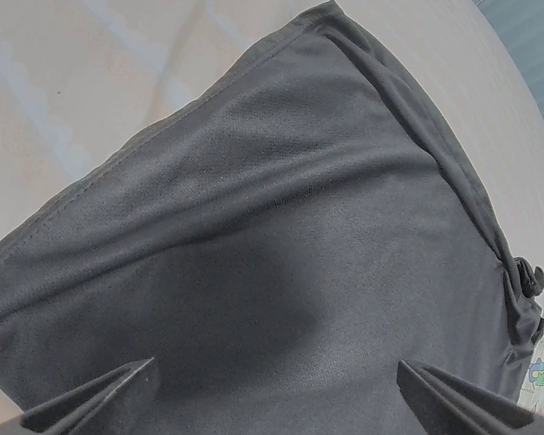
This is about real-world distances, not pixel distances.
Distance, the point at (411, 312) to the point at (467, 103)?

around 34.7 cm

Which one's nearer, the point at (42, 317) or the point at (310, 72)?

the point at (42, 317)

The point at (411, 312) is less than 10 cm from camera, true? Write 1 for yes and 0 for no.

0

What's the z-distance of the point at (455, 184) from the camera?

around 24.0 cm

